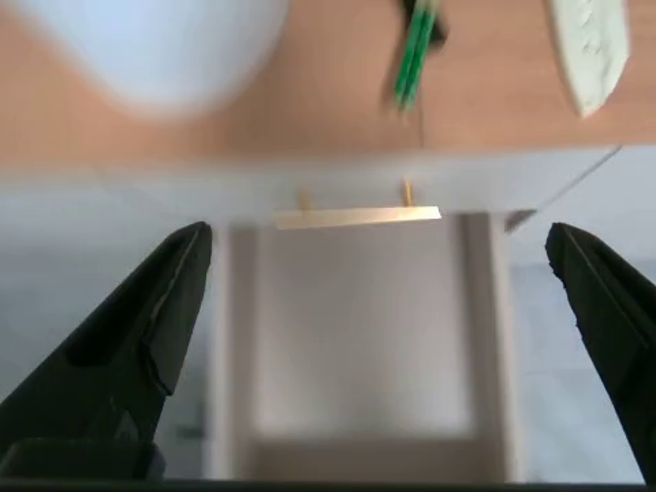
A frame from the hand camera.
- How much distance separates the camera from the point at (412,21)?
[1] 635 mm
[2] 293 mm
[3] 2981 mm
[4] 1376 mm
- [2] 293 mm
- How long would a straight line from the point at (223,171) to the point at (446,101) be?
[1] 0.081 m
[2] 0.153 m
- [2] 0.153 m
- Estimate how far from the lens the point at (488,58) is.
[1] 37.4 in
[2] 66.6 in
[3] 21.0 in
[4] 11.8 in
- [4] 11.8 in
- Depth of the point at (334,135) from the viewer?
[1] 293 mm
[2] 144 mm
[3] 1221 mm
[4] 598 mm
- [1] 293 mm
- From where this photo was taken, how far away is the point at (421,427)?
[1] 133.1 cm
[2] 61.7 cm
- [2] 61.7 cm
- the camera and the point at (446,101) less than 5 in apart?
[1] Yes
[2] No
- [2] No
